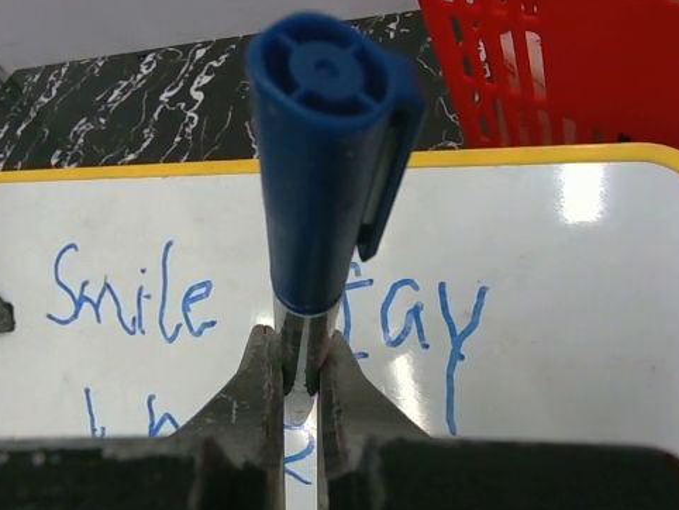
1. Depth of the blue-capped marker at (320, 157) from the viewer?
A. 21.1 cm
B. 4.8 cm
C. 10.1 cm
B. 4.8 cm
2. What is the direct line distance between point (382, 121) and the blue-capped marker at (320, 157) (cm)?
0.6 cm
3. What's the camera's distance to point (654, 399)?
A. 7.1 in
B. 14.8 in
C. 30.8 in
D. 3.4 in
A. 7.1 in
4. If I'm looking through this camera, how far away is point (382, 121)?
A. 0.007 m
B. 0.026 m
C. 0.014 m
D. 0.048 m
D. 0.048 m
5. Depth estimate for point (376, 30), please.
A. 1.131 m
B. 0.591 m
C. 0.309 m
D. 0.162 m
B. 0.591 m
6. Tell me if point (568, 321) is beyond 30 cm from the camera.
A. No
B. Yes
A. No
